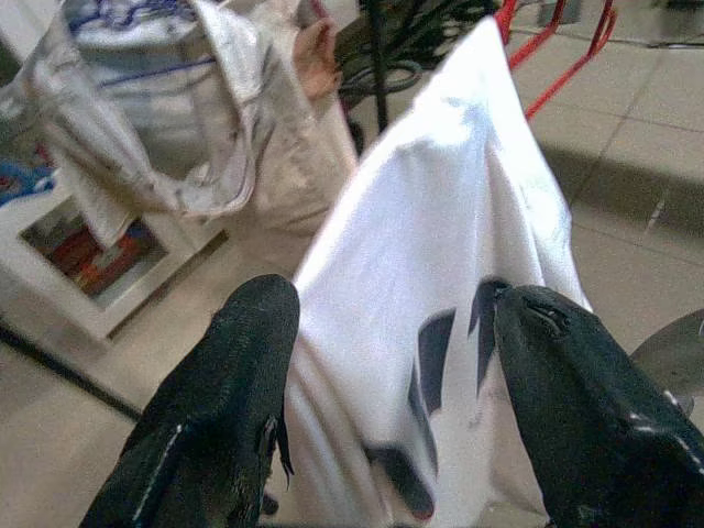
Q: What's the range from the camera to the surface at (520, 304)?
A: In this image, the depth of the surface at (520, 304) is roughly 3.5 inches.
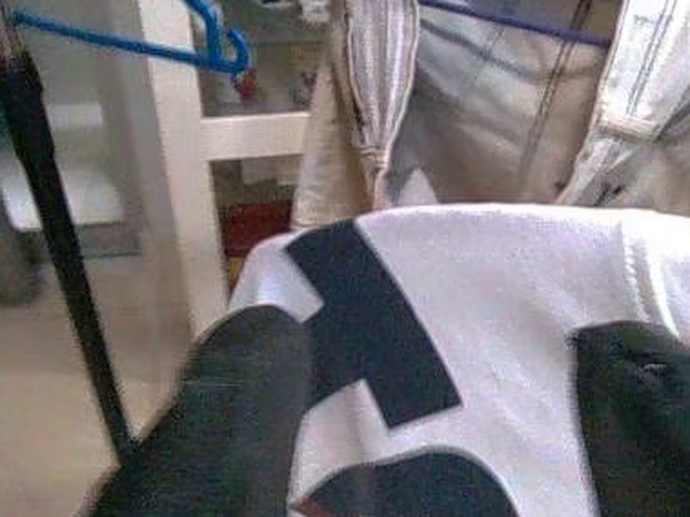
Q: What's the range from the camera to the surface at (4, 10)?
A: In this image, the depth of the surface at (4, 10) is roughly 20.7 inches.
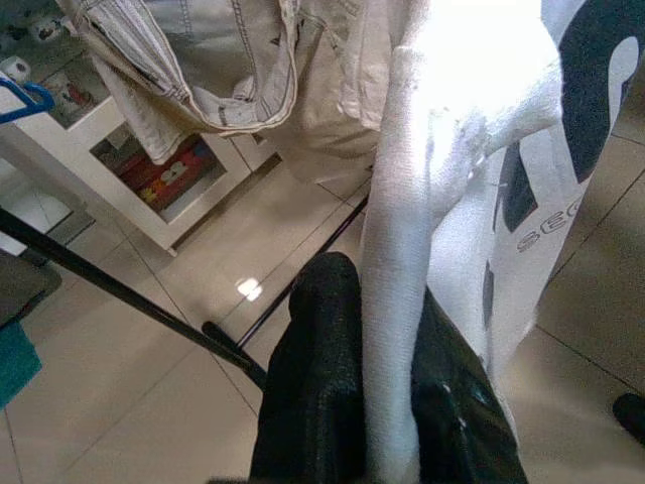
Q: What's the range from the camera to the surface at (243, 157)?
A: In this image, the depth of the surface at (243, 157) is roughly 48.7 inches.
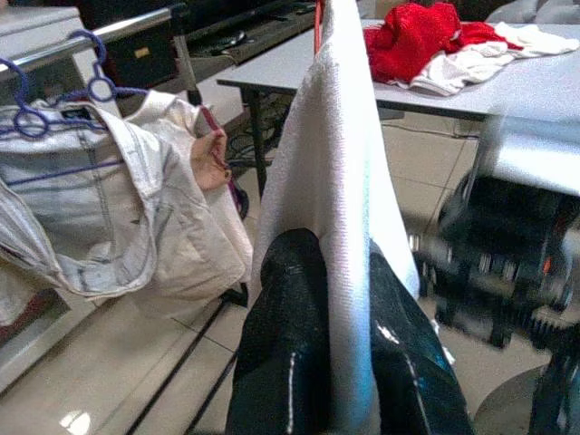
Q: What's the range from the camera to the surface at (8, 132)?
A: In this image, the depth of the surface at (8, 132) is roughly 20.1 inches.
